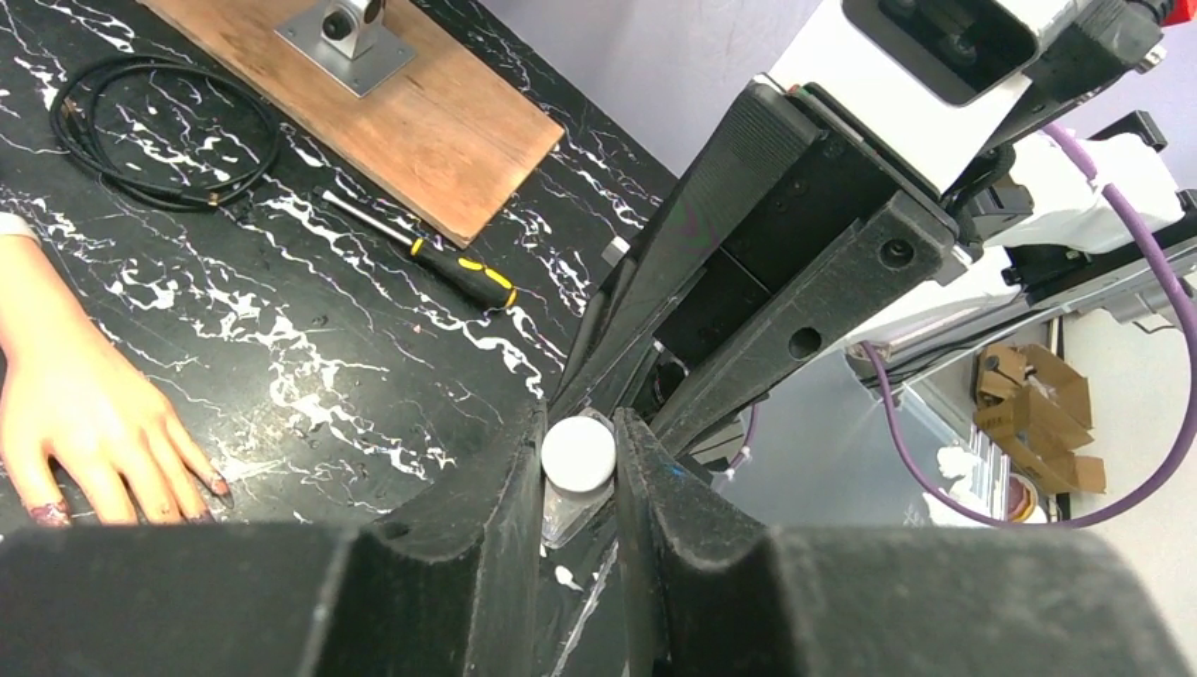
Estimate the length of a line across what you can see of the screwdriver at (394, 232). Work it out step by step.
Actual size ~ 19.8 cm
Edges: (325, 190), (512, 303)
Size in the image = sqrt((512 - 325)**2 + (303 - 190)**2) = 218 px
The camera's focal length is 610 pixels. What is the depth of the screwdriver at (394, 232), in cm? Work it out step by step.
Depth = focal length * actual size / size in the image = 610 * 19.8 / 218 = 55.4 cm
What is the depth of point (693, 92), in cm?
71.6
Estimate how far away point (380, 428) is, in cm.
49.3
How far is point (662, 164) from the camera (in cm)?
81.0
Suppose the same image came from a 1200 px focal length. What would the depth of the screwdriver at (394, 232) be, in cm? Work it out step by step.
Depth = focal length * actual size / size in the image = 1200 * 19.8 / 218 = 109.0 cm
